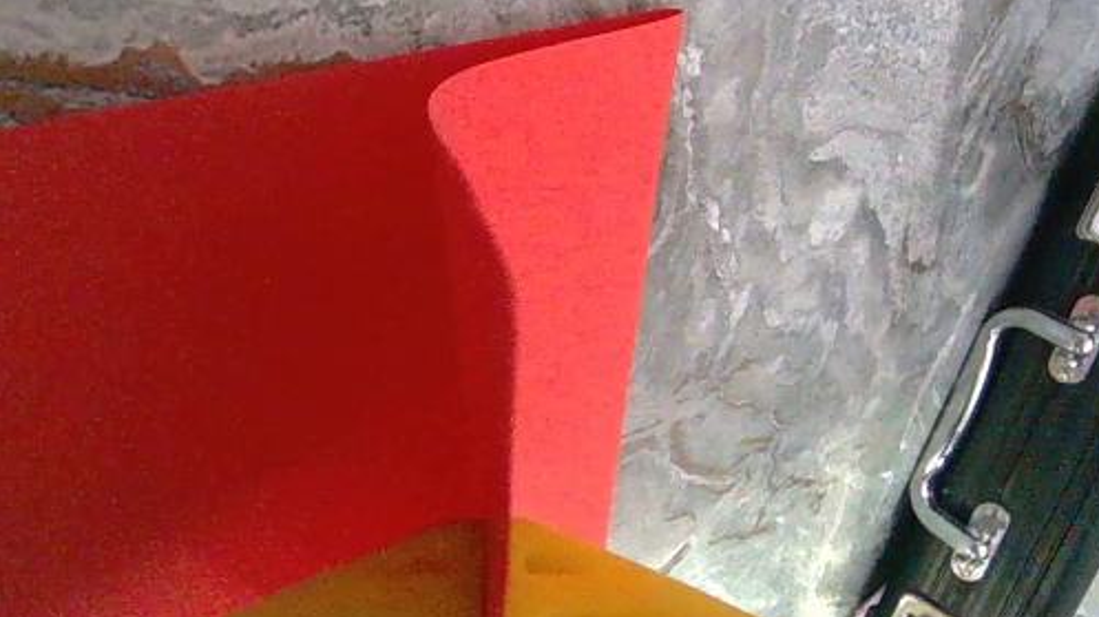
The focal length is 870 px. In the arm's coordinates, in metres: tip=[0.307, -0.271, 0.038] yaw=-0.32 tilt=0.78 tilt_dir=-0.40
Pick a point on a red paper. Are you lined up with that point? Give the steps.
Red paper: at (228, 339)
Spot straight below the gripper: (357, 466)
Offset right in the picture ~ -0.013 m
Offset up in the picture ~ 0.025 m
Picture right, in the arm's axes = (cos(yaw), sin(yaw)) = (cos(-0.32), sin(-0.32)) = (0.949, -0.315)
Picture up, in the arm's axes = (-sin(yaw), cos(yaw)) = (0.315, 0.949)
Move = offset right * picture right + offset up * picture up = -0.013 * (0.949, -0.315) + 0.025 * (0.315, 0.949) = (-0.004, 0.028) m
Goal = tip + move = (0.307, -0.271) + (-0.004, 0.028) = (0.303, -0.243) m
Length of the move = sqrt((-0.004)**2 + 0.028**2) = 0.028 m
Lined up (within 0.02 m)? 0.028 >= 0.02, so no
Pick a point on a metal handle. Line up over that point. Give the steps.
Metal handle: at (976, 540)
Spot straight below the gripper: (357, 466)
Offset right in the picture ~ 0.280 m
Offset up in the picture ~ -0.204 m
Picture right, in the arm's axes = (cos(yaw), sin(yaw)) = (cos(-0.32), sin(-0.32)) = (0.949, -0.315)
Picture up, in the arm's axes = (-sin(yaw), cos(yaw)) = (0.315, 0.949)
Move = offset right * picture right + offset up * picture up = 0.280 * (0.949, -0.315) + (-0.204) * (0.315, 0.949) = (0.201, -0.282) m
Goal = tip + move = (0.307, -0.271) + (0.201, -0.282) = (0.508, -0.553) m
Length of the move = sqrt(0.201**2 + (-0.282)**2) = 0.346 m
Lined up already (within 0.02 m)? 0.346 >= 0.02, so no
